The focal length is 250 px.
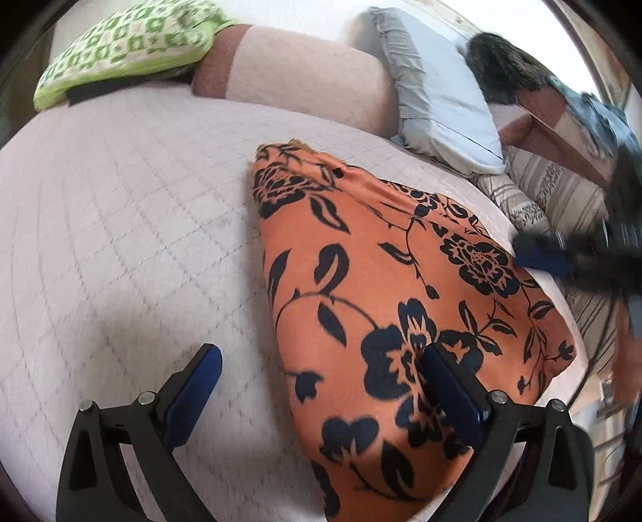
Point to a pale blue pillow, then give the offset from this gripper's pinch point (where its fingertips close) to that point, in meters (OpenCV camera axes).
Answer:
(437, 92), offset (0.262, -0.443, 0.261)

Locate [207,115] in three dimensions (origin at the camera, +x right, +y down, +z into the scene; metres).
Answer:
(-0.185, -0.264, 0.312)

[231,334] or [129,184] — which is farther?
[129,184]

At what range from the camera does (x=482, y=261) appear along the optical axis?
0.569 ft

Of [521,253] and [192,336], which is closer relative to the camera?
[192,336]

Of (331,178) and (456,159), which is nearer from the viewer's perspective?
(331,178)

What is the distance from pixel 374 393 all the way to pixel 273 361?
6.7 cm

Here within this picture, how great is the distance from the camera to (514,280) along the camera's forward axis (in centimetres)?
16.1

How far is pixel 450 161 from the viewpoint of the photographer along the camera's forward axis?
0.49 metres

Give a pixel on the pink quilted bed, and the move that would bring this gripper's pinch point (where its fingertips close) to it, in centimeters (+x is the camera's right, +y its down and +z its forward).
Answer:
(120, 224), offset (-15.6, -7.5, 1.3)

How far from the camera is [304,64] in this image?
1.341 feet

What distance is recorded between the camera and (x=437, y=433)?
0.07 metres

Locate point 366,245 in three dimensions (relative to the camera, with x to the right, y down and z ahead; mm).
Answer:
(24, -16, 125)

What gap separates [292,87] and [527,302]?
583 millimetres

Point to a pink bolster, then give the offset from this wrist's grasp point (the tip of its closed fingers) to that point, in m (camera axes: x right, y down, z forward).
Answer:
(297, 76), offset (-0.052, -0.486, 0.292)

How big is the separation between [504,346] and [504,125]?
842mm

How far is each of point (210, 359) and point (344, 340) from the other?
62 millimetres

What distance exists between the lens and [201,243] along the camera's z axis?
6.36 inches

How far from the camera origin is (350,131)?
0.46m

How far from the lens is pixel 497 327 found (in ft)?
0.42
